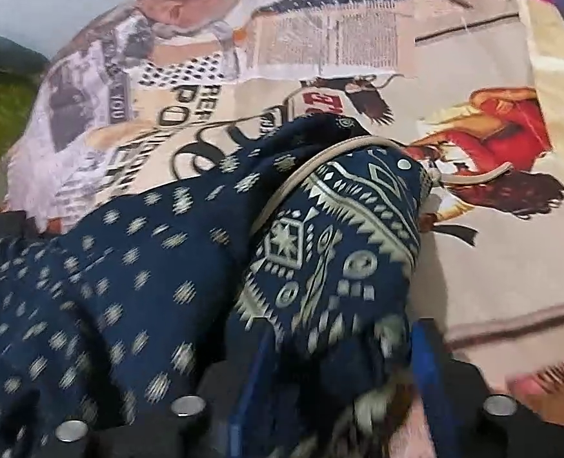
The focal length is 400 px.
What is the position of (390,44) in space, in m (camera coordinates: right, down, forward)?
(0.112, -0.202, 0.389)

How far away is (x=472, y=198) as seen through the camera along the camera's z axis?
250 millimetres

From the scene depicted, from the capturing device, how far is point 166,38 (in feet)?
1.63

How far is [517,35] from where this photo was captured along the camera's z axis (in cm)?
34.4

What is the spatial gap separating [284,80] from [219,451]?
1.316 ft

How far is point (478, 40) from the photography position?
1.164ft

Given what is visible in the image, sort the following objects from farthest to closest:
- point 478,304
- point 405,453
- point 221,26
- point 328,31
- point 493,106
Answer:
point 221,26
point 328,31
point 493,106
point 478,304
point 405,453

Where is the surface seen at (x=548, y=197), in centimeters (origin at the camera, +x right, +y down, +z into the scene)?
(18.9, -2.4, 23.8)

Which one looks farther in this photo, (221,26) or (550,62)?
(221,26)

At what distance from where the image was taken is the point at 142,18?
1.685 feet

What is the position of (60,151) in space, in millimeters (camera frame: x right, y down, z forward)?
(-297, -101, 463)

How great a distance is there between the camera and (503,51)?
342mm

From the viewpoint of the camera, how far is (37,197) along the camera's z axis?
0.47m

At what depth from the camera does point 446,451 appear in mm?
65

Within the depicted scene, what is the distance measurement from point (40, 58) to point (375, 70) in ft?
4.99

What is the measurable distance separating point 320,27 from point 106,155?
279 mm

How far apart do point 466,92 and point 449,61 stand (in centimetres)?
4.7

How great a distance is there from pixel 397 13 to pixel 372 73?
0.09m

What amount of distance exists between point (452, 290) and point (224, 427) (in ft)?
0.47

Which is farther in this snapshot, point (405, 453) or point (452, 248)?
point (452, 248)

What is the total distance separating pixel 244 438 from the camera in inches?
2.86

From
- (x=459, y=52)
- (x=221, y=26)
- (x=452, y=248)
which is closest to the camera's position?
(x=452, y=248)
